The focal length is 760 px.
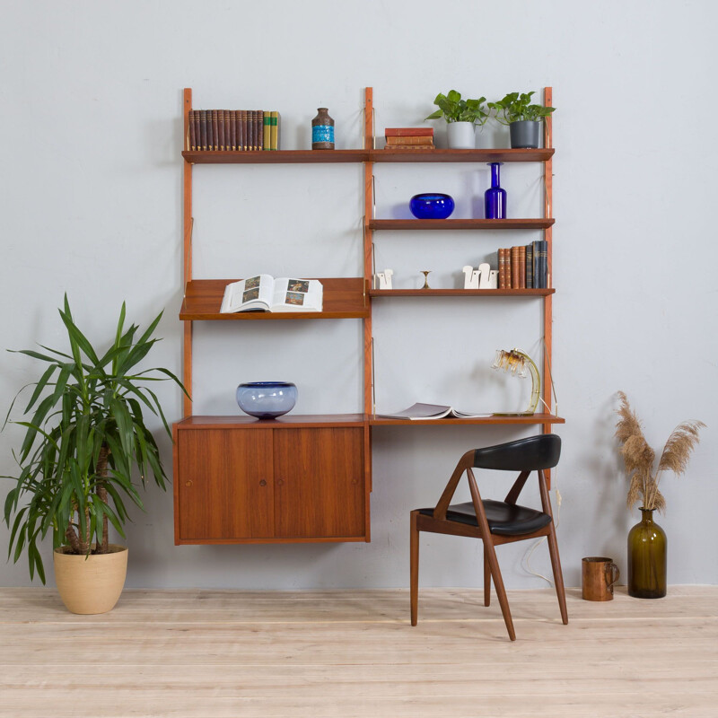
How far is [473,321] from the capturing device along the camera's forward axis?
3691 mm

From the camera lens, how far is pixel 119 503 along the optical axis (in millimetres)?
3375

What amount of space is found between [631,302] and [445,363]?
95cm

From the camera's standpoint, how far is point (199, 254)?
370 centimetres

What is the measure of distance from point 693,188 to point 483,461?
186cm

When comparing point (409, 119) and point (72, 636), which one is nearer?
point (72, 636)

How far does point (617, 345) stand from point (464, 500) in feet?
3.45

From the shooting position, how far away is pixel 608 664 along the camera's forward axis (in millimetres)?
2691

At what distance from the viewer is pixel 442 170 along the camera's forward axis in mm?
3701

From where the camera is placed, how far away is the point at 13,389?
3.71 metres

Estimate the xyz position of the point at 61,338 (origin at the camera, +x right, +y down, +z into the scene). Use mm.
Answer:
(-1436, -97, 3691)

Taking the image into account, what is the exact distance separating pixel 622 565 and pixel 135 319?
2.63m

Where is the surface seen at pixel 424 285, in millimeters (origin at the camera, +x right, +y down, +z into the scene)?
(310, -348, 3643)

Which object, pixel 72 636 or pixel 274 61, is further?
pixel 274 61

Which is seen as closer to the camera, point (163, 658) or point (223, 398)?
point (163, 658)

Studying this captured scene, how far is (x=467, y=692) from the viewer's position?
248 centimetres

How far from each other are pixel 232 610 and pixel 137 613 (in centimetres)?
41

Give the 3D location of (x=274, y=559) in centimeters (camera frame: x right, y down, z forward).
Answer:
(-41, 96, 367)

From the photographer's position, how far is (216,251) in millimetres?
3693

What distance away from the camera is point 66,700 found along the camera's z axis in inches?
96.3

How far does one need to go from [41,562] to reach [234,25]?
2656mm
